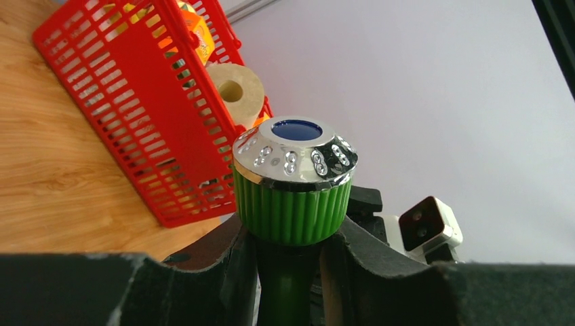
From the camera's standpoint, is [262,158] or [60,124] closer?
[262,158]

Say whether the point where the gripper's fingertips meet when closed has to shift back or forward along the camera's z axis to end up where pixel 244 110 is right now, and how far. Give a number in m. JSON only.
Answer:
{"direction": "forward", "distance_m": 0.326}

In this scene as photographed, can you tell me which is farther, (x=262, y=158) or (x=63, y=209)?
(x=63, y=209)

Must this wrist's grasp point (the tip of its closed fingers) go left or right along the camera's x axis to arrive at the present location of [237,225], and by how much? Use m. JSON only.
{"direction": "left", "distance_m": 0.017}

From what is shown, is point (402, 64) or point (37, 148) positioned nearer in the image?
point (37, 148)

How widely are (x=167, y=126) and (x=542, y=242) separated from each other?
2.981ft

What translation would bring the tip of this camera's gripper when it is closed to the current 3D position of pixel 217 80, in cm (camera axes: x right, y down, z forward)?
(-12.0, -15.6, 32.6)

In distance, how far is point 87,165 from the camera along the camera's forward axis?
1.487ft

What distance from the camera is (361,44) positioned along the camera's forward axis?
77.5 centimetres

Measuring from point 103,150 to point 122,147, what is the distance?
35 millimetres

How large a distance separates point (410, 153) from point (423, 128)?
0.072 m

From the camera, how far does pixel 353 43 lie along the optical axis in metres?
0.778

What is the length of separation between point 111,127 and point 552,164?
976mm

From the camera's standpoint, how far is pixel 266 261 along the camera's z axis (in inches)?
3.85

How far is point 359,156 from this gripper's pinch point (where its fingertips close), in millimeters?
670

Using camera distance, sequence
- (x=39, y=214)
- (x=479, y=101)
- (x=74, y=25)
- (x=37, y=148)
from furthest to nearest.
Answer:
1. (x=479, y=101)
2. (x=74, y=25)
3. (x=37, y=148)
4. (x=39, y=214)

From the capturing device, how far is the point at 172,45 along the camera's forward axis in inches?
16.11

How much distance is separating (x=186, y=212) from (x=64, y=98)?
266 millimetres

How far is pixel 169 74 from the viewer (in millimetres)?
433

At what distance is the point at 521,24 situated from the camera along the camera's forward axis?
0.710m

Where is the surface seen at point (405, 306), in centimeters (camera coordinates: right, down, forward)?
(1.6, 2.0, 4.2)

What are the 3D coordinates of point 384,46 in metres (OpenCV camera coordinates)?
(0.240, -0.313, 0.766)

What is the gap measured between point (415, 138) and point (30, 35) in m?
0.804

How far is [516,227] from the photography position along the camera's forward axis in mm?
739

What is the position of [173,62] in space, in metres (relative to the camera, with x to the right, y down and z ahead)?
(-0.173, -0.150, 0.423)

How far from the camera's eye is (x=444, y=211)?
24.0cm

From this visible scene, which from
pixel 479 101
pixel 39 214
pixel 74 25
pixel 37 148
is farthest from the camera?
pixel 479 101
